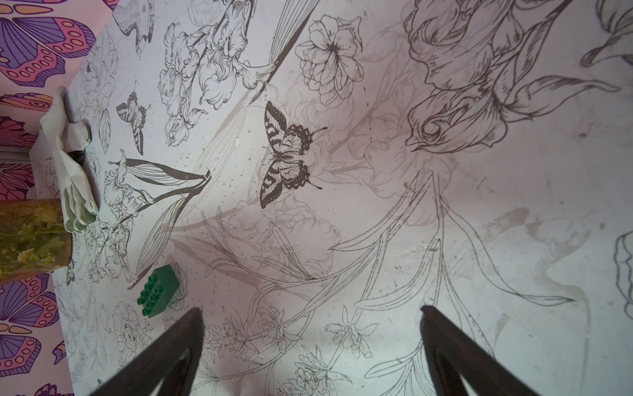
Report fingertip-to-green brick range.

0.27 m

